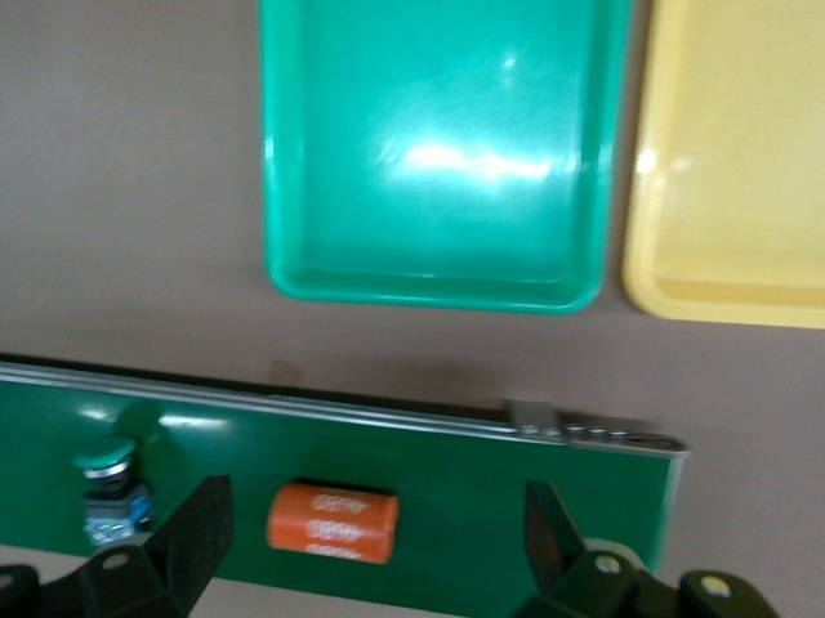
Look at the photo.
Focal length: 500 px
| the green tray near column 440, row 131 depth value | 37.1 cm. |
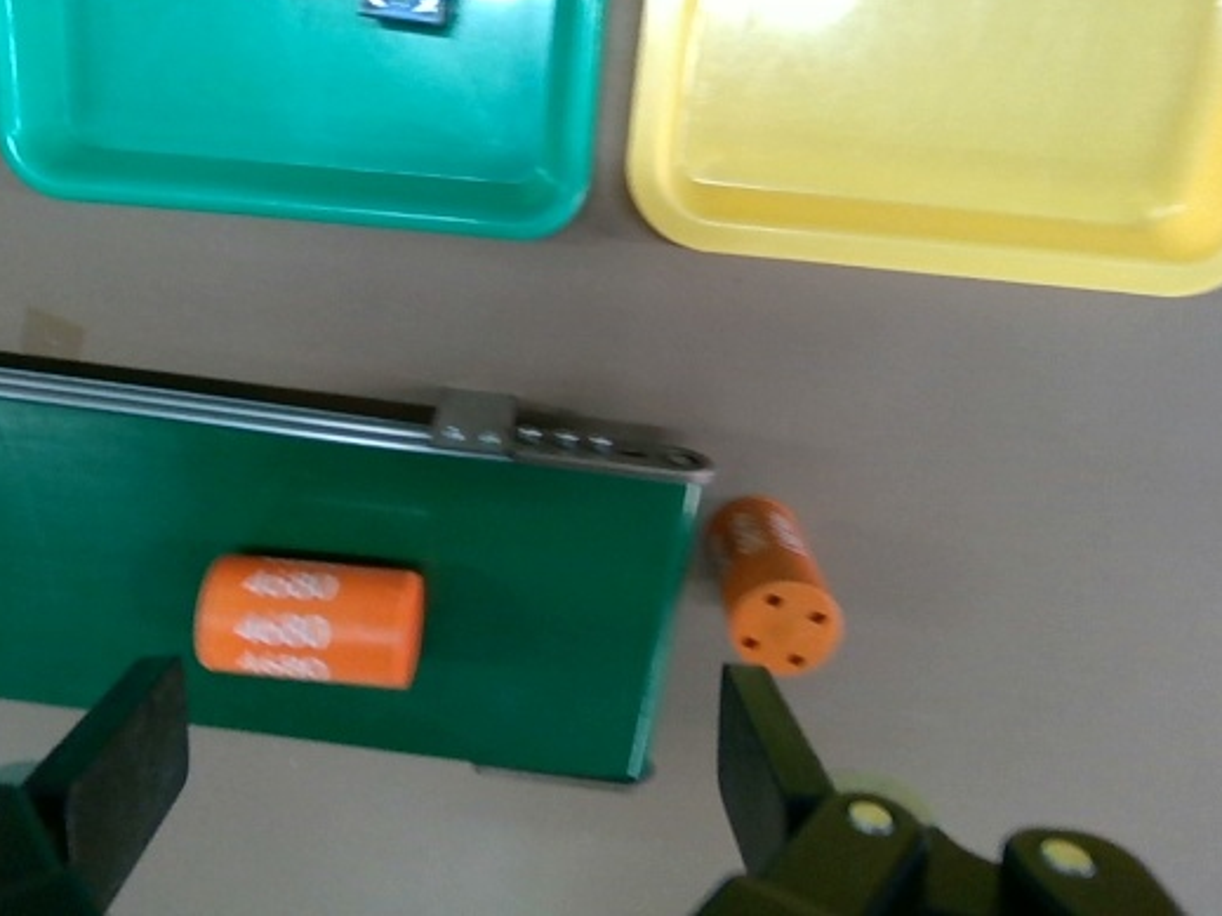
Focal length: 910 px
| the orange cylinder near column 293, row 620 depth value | 36.1 cm. |
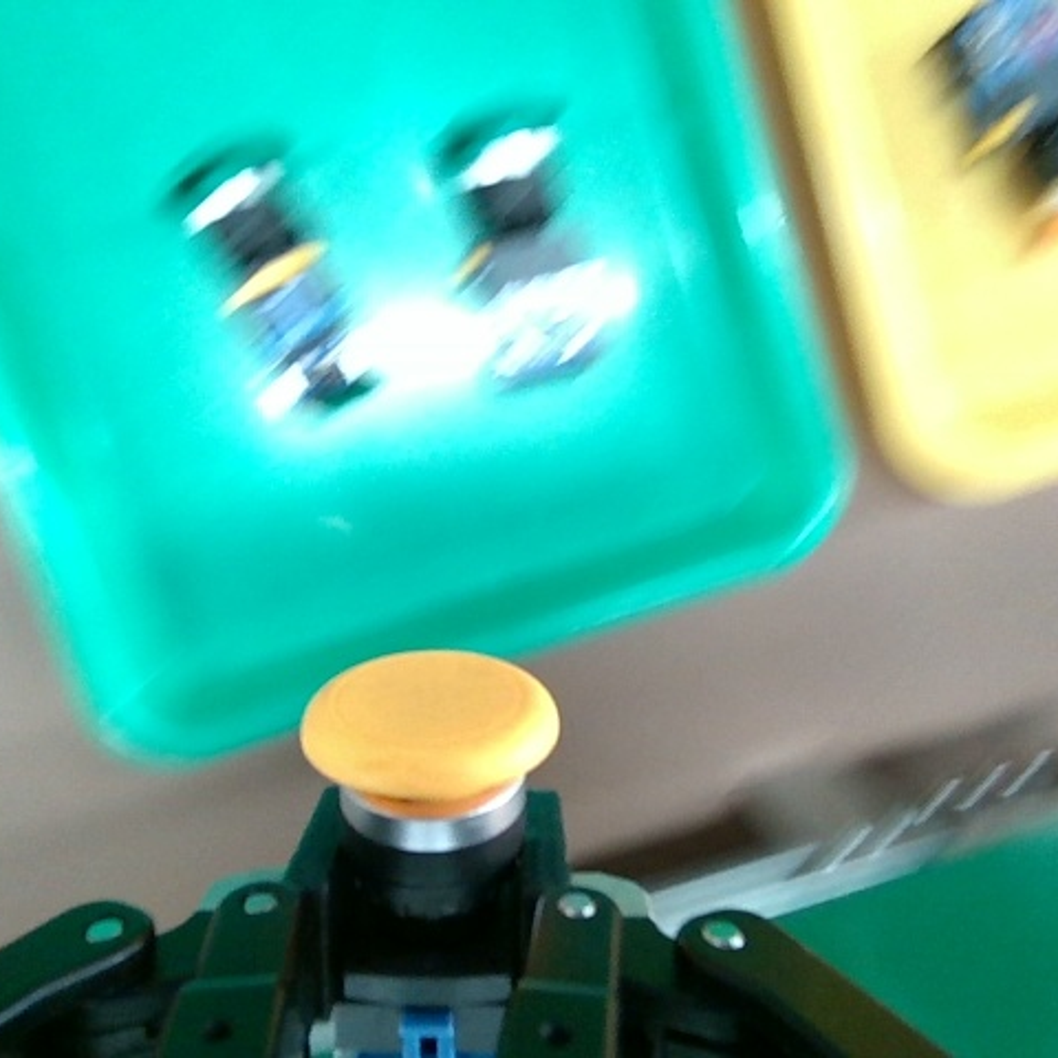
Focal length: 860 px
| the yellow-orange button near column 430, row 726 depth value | 12.2 cm. |
